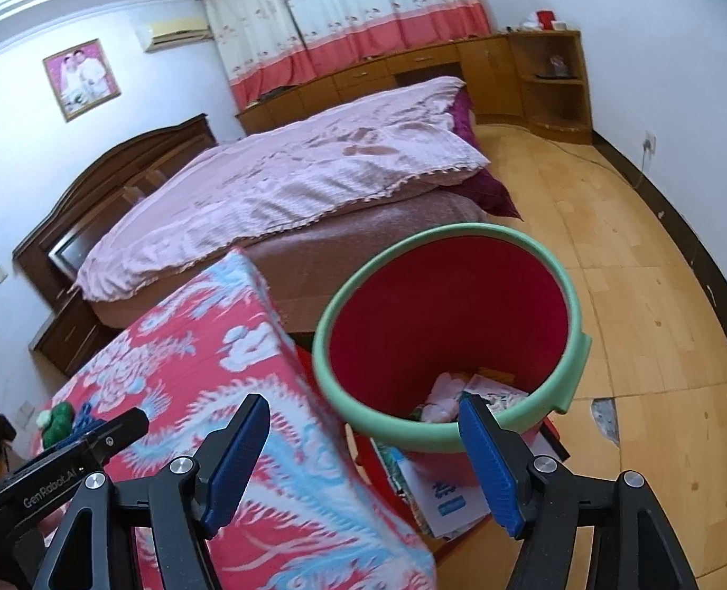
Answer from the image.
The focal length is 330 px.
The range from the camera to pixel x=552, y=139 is 70 in.
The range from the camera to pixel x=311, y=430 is 8 in.
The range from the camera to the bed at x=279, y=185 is 32 in.
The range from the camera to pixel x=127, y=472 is 9 in.
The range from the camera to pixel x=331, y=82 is 100 in.
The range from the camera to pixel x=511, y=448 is 3 in.
